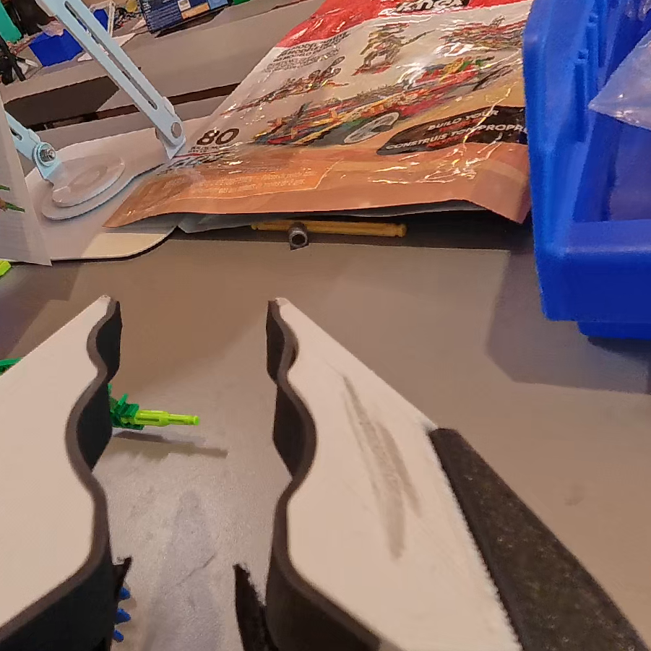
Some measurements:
what depth is pixel (648, 307) at
I need it in millimeters. Answer in JSON. -> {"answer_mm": 178}
Pixel (108, 142) and pixel (121, 201): which is further from the camera? Answer in JSON. -> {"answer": "pixel (108, 142)"}
Distance of pixel (377, 110) from the lens? I need it in millimeters. Answer in JSON. -> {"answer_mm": 365}
How far off is pixel (40, 285) from whoever took this picture? I need it in millimeters. Answer in JSON. -> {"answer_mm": 351}
Compute the norm of the vector from pixel (648, 307) to pixel (377, 110). I need it in millimeters. Answer in JSON. -> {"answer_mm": 229}
